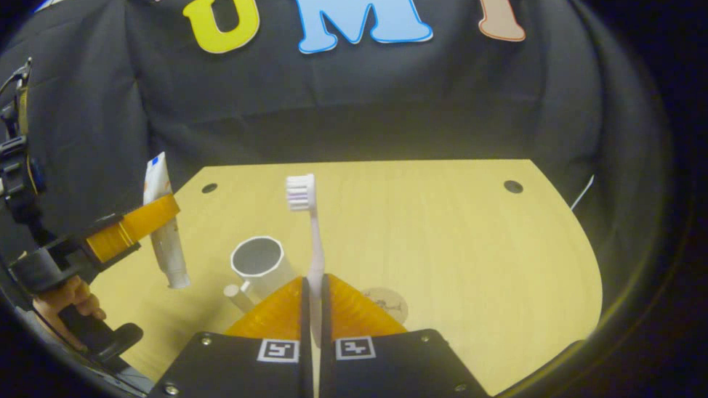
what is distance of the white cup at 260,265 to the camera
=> 304 millimeters.
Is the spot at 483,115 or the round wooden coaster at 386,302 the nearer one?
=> The round wooden coaster at 386,302.
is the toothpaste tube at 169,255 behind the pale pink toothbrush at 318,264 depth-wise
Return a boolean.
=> True
